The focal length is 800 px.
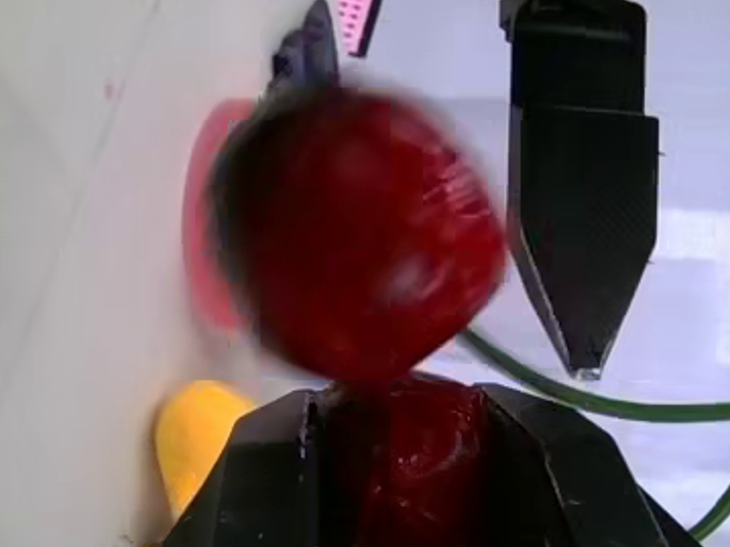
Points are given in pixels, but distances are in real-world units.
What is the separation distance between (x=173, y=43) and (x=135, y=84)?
52 millimetres

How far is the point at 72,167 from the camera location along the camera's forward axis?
0.366 m

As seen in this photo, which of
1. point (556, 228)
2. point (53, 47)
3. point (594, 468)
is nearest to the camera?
point (594, 468)

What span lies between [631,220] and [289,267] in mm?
87

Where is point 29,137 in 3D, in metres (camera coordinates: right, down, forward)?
(-0.141, -0.057, 0.334)

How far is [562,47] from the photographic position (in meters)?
0.150

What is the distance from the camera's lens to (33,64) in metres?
0.333

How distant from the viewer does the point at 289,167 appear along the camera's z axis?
76 mm

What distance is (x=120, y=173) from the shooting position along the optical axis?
16.13 inches

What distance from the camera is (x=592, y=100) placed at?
0.487 ft

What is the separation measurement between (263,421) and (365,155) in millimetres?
30

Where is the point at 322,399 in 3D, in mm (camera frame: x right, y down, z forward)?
(-5, 15, 92)

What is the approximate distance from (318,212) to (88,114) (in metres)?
0.333

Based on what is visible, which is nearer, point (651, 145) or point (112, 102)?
point (651, 145)

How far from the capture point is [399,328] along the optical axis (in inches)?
3.10

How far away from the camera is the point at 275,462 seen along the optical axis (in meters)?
0.075

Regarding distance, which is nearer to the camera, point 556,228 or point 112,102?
point 556,228
